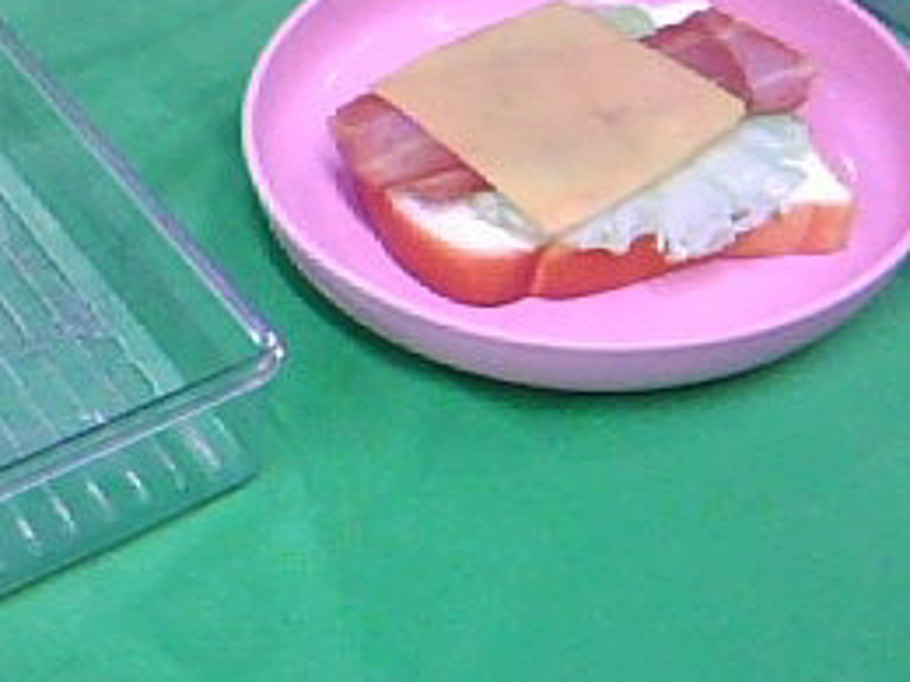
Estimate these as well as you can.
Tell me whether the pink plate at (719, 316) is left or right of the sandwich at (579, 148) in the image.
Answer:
right
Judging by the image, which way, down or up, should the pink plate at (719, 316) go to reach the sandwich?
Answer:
up
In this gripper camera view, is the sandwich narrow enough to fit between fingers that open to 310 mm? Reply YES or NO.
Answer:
YES
